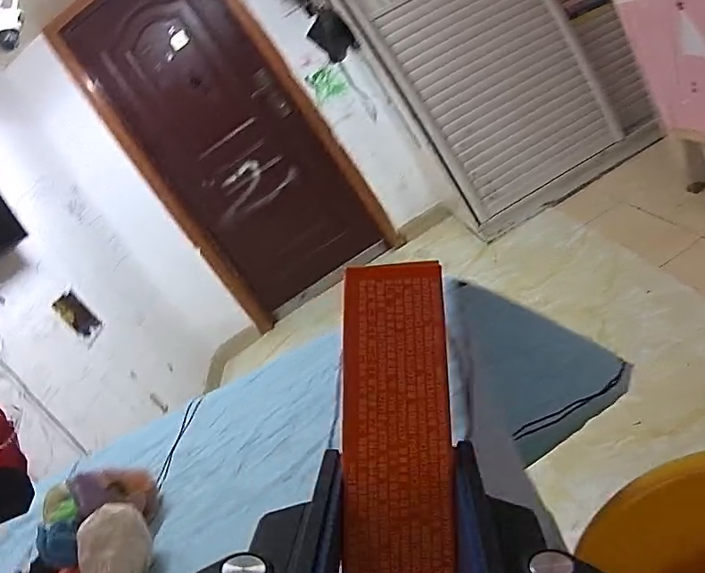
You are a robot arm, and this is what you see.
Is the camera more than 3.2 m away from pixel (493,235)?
No.
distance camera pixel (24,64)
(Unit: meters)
Roughly 2.28 m.
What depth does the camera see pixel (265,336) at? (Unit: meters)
Roughly 2.87 m.
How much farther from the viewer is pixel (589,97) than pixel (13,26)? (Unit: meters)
Roughly 0.42 m.
